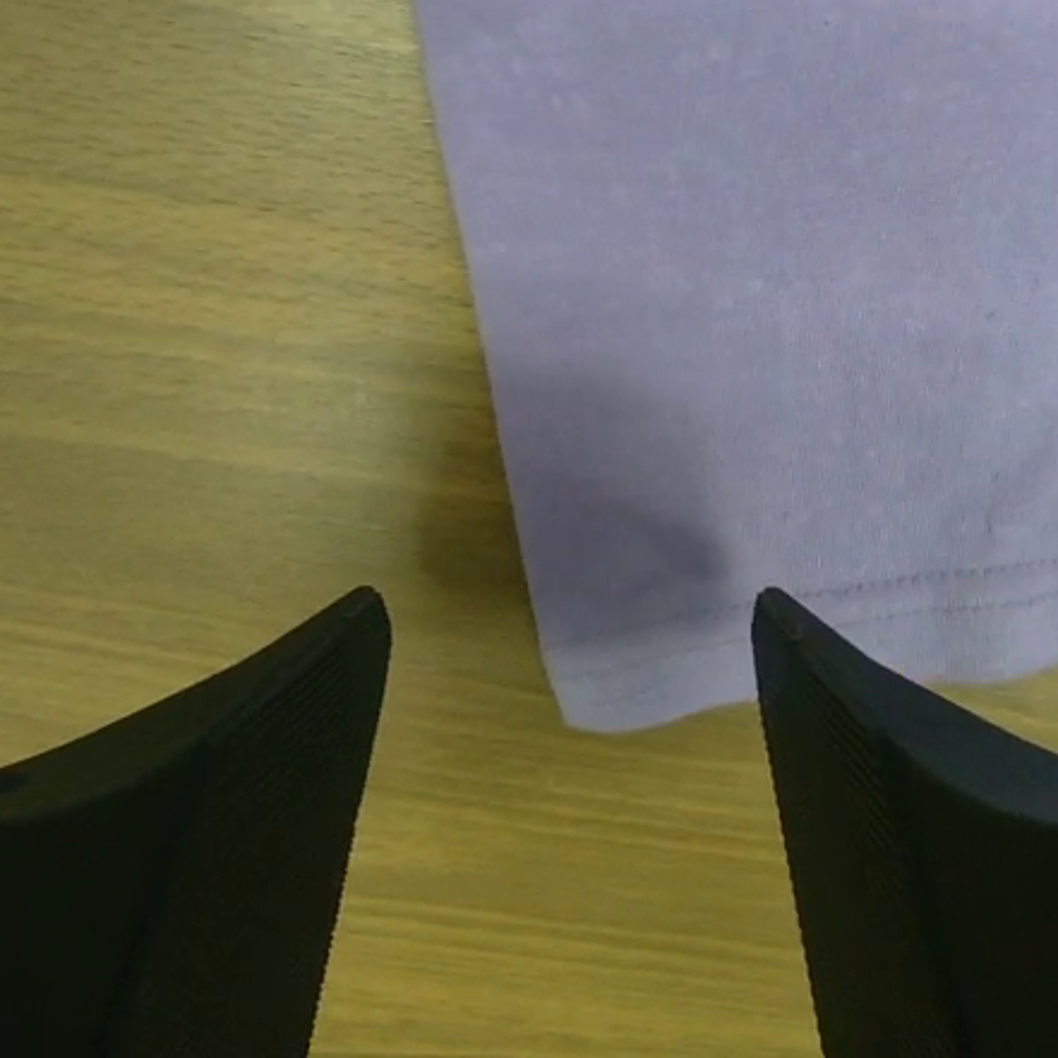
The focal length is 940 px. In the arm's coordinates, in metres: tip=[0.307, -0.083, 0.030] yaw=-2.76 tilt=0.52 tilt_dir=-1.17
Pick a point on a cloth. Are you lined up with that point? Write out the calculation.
Cloth: pixel (915, 243)
Going straight down, the gripper lands at: (568, 569)
Offset right in the image ~ 0.053 m
Offset up in the image ~ 0.055 m
Image right, in the arm's axes = (cos(yaw), sin(yaw)) = (cos(-2.76), sin(-2.76)) = (-0.928, -0.372)
Image up, in the arm's axes = (-sin(yaw), cos(yaw)) = (0.372, -0.928)
Move = offset right * image right + offset up * image up = 0.053 * (-0.928, -0.372) + 0.055 * (0.372, -0.928) = (-0.029, -0.071) m
New position = tip + move = (0.307, -0.083) + (-0.029, -0.071) = (0.278, -0.154) m
Length of the move = sqrt((-0.029)**2 + (-0.071)**2) = 0.077 m
Lined up (within 0.02 m)? 0.077 >= 0.02, so no
